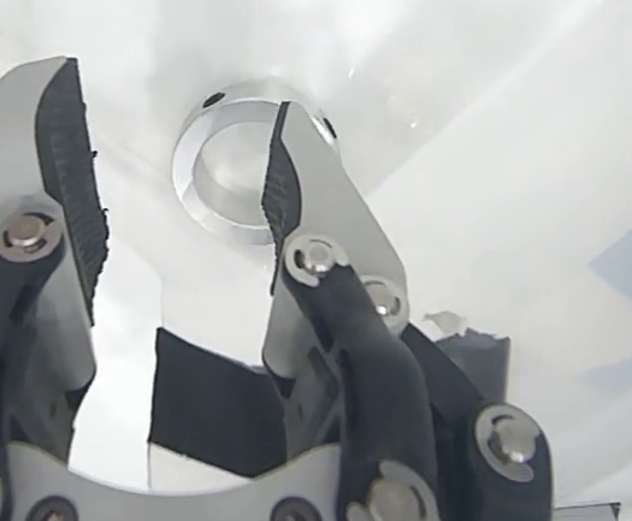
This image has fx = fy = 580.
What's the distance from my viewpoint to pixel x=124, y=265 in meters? Its depth is about 0.207 meters.
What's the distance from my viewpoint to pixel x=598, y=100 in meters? Its depth is about 0.180 meters.
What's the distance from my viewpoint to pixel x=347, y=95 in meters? Its depth is about 0.174 meters.
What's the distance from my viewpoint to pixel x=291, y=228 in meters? Its depth is about 0.103 meters.
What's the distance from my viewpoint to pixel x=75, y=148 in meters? Its depth is about 0.103 meters.
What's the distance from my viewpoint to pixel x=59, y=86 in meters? Its depth is about 0.099 meters.
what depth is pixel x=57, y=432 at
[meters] Maybe 0.085 meters.
